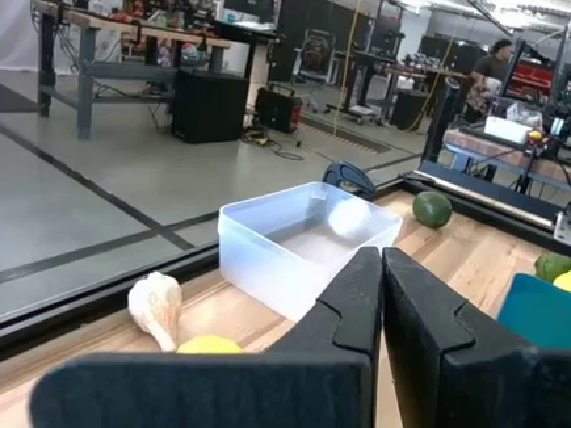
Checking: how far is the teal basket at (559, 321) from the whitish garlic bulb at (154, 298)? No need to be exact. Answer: 15 inches.
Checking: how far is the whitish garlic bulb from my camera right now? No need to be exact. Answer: 13 inches.
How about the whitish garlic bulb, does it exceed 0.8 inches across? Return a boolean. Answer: True
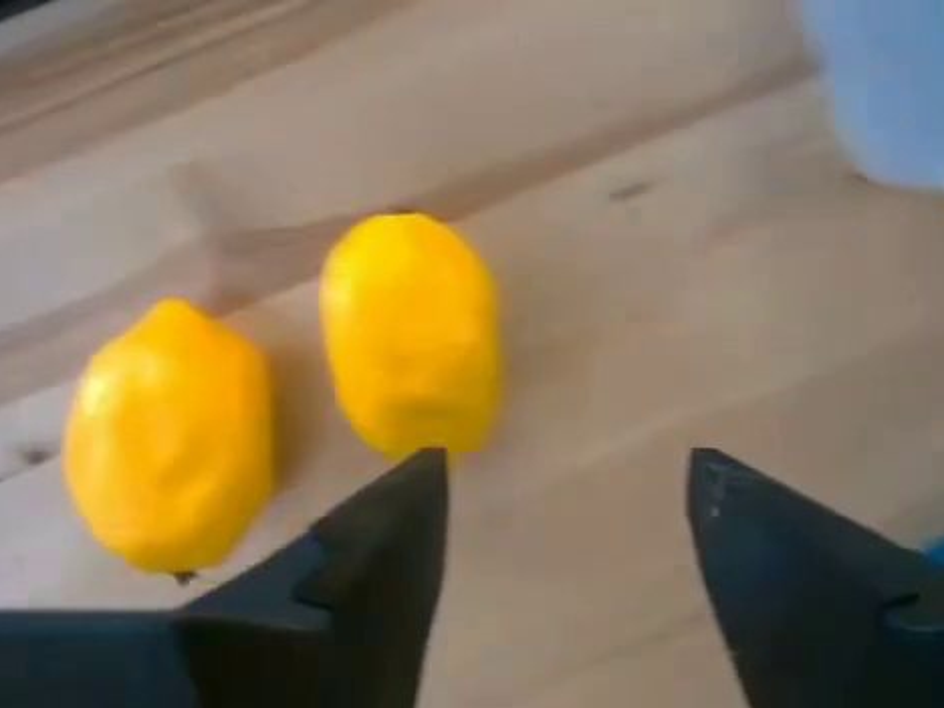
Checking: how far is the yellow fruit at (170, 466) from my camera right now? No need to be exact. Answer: 6 inches.
